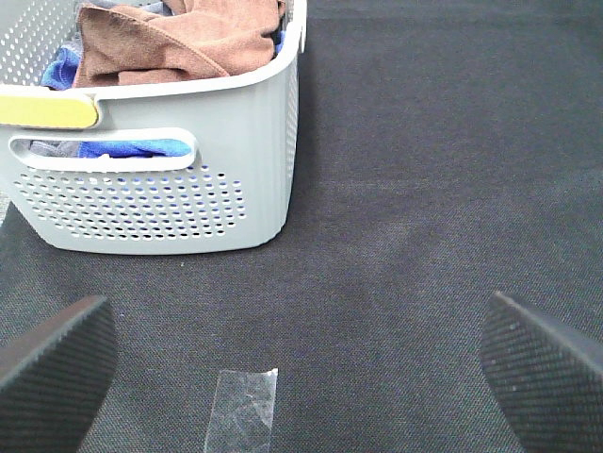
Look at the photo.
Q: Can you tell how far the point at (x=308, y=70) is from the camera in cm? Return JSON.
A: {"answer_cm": 60.6}
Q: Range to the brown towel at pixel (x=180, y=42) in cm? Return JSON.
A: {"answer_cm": 42.9}
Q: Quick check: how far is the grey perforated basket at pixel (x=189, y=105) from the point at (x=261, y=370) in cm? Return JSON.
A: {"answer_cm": 20.4}
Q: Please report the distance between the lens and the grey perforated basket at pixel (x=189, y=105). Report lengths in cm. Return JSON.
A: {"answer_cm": 28.0}
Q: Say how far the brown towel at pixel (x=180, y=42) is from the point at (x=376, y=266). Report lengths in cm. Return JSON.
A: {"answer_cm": 27.1}
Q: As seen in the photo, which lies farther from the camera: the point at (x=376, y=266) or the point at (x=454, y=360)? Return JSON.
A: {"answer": "point at (x=376, y=266)"}
